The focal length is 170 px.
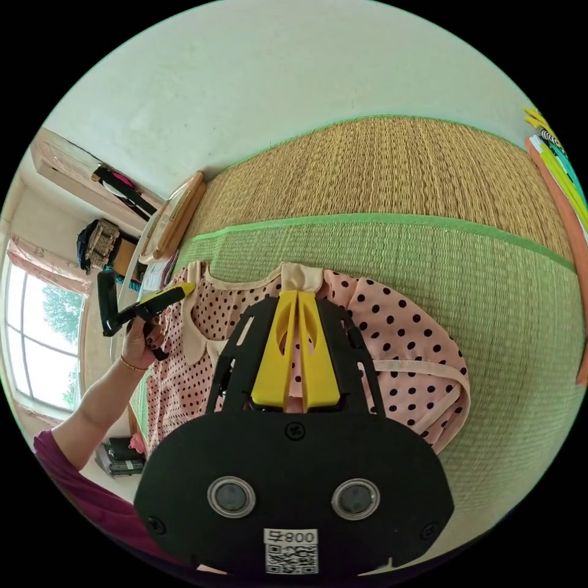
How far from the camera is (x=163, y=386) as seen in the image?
0.320 m

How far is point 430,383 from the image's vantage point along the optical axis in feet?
0.366

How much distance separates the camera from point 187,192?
0.449 meters

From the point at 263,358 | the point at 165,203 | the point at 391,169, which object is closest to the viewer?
the point at 263,358

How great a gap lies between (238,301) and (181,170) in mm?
695

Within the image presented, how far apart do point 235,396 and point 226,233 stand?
1.124ft

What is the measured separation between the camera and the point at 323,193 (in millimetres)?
230

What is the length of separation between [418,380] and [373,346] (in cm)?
5.4

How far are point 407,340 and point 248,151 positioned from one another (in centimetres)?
60.4

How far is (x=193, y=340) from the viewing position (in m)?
0.289

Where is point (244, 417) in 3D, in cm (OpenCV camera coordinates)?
(-1.6, 3.9, 4.7)

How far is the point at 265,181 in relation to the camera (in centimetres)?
31.7

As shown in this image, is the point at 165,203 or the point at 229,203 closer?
the point at 229,203

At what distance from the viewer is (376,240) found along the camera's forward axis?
0.175 metres

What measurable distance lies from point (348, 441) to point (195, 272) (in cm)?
39.8

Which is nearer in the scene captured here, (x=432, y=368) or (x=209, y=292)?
(x=432, y=368)

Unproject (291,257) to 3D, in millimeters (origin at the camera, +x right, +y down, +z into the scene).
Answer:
(-3, -57, 229)

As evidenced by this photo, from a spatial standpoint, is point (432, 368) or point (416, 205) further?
point (416, 205)

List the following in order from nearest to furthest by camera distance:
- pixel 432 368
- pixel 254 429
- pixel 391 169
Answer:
1. pixel 254 429
2. pixel 432 368
3. pixel 391 169

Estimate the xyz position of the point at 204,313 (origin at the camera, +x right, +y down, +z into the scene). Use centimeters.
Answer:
(-16.5, 2.6, 29.4)

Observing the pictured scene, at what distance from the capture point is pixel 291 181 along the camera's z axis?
0.275 metres

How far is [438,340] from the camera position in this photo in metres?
0.115

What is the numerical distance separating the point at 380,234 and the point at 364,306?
0.091 meters
